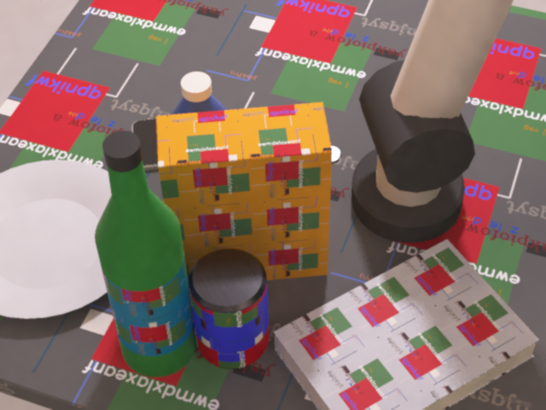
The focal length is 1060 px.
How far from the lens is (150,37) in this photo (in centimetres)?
137.3

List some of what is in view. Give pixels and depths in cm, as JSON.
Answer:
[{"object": "can", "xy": [229, 307], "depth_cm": 97.3}, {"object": "plate", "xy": [50, 237], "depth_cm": 116.1}]

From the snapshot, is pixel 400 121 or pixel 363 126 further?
pixel 363 126

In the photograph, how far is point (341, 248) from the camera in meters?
1.151

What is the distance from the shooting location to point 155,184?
1.213 metres

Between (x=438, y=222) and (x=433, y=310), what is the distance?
0.114 m

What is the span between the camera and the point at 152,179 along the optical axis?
1.217 meters

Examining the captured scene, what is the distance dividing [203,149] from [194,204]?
0.204 ft

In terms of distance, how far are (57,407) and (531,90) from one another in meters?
0.678

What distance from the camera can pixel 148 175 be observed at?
48.10 inches

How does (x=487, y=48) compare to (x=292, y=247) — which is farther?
(x=292, y=247)

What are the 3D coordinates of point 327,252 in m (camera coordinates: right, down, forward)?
(0.056, 0.049, 1.096)

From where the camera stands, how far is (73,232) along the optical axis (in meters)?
1.165

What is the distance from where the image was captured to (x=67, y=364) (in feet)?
3.491

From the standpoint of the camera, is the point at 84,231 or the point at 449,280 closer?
the point at 449,280

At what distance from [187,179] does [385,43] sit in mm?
471

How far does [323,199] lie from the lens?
102.9 cm

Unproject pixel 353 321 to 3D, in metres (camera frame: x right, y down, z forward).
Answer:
(0.080, 0.116, 1.053)
